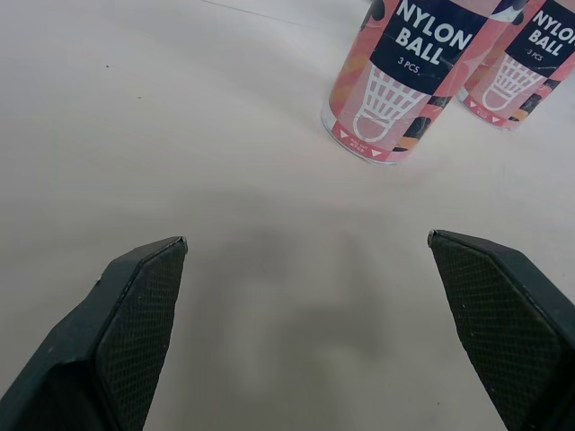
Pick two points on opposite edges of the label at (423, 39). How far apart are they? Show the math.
Actual size: about 3.6 cm
Opposite edges: (389, 22), (459, 58)
Apparent size = sqrt((459 - 389)^2 + (58 - 22)^2) = 79 px
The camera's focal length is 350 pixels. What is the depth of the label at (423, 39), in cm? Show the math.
Depth = focal length * actual size / apparent size = 350 * 3.6 / 79 = 15.9 cm
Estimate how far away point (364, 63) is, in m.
0.18
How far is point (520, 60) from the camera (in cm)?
26.3
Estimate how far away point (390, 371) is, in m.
0.12
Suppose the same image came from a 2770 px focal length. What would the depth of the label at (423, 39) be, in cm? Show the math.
Depth = focal length * actual size / apparent size = 2770 * 3.6 / 79 = 126.2 cm
